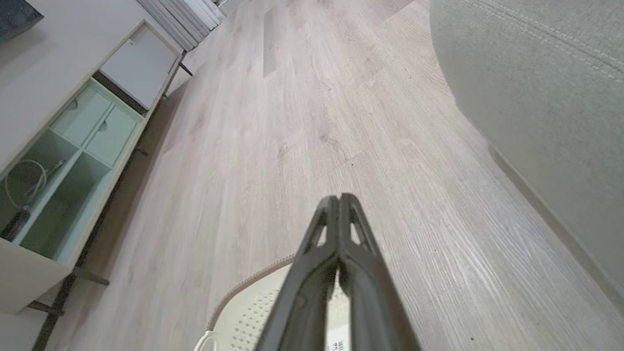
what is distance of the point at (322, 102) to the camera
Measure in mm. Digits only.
1128

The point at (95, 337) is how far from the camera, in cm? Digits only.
114.6

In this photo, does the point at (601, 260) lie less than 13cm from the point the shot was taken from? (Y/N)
N

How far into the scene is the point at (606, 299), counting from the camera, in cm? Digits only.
38.0

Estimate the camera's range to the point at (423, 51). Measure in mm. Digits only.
933

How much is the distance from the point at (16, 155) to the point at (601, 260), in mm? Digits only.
1641

